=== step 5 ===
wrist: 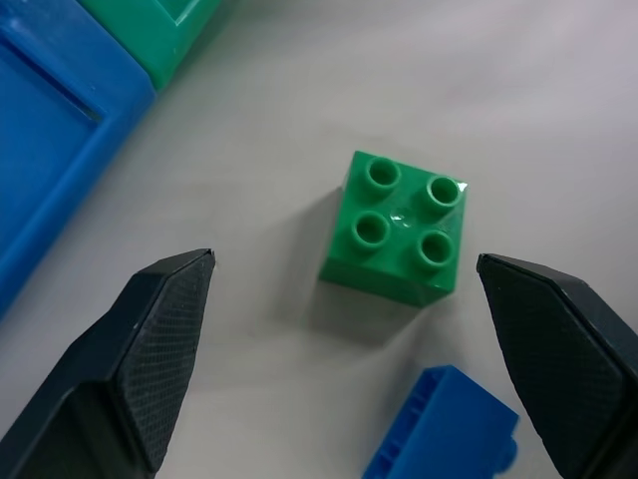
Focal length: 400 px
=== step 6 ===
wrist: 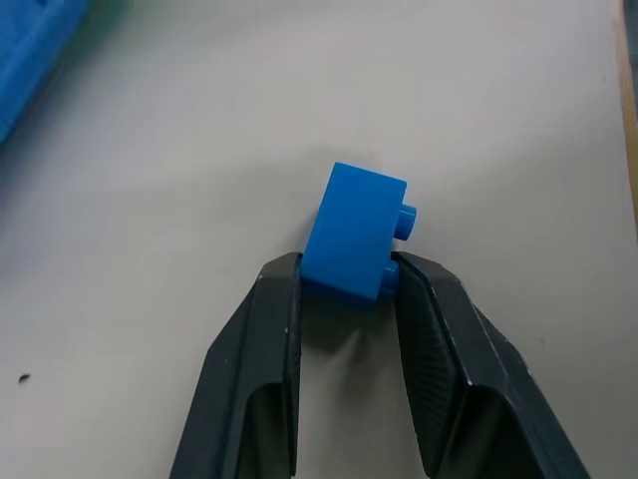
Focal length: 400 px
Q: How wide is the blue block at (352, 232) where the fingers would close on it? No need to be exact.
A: The real-world width of the blue block at (352, 232) is close to 2 cm.
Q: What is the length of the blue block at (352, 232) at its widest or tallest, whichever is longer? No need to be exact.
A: The longest side of the blue block at (352, 232) is approximately 3 cm.
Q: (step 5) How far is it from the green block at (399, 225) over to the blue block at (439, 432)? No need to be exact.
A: The direct distance between the green block at (399, 225) and the blue block at (439, 432) works out to 5 cm.
